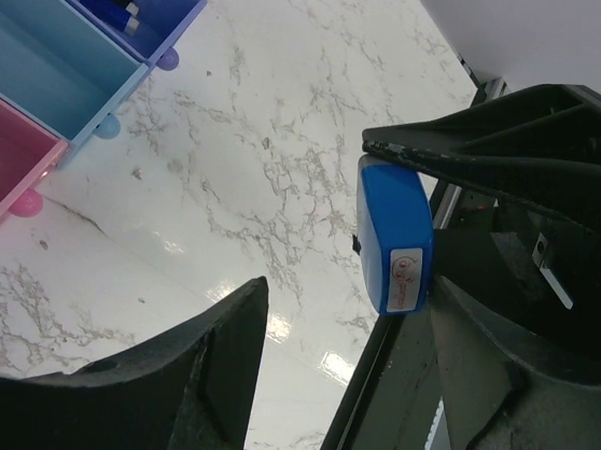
How far must the arm move sideways so the gripper is aligned with the pink bin at (29,150) (cm)?
For the pink bin at (29,150): 21.6 centimetres left.
How far away from the fingertips is the purple-blue bin at (168,6) (cm)?
30.4 centimetres from the fingertips.
Along the tool's pointing axis, how far past the tip is the pink bin at (29,150) (cm)?
Around 14.3 centimetres forward.
